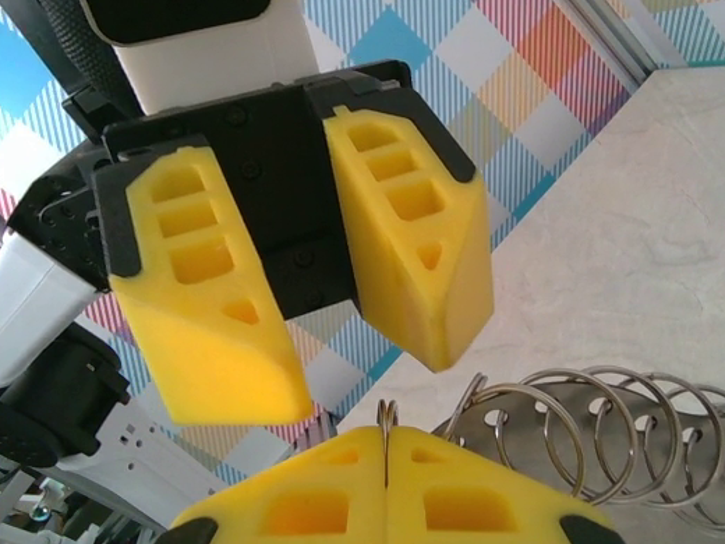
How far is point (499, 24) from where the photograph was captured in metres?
0.764

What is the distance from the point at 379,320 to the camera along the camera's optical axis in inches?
5.49

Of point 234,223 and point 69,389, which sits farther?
point 69,389

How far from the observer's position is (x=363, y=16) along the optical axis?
0.730 metres

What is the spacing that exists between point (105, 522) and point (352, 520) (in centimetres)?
159.6

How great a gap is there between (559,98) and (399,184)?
797 millimetres

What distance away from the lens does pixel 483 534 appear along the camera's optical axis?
0.200 ft

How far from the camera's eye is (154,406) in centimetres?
83.7

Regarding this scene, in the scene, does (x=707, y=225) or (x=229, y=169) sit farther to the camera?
(x=707, y=225)

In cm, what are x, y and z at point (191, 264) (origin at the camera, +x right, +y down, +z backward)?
(-3.2, -0.2, -10.3)

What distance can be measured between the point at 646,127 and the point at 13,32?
2.648 ft

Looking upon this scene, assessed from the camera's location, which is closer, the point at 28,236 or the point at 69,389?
the point at 28,236

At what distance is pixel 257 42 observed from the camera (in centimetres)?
14.2

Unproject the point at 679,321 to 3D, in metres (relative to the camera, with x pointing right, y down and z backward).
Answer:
(0.279, 0.043, -0.473)

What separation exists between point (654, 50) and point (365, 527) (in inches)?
34.90

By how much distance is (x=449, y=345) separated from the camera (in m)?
0.099

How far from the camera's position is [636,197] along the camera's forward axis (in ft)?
2.039
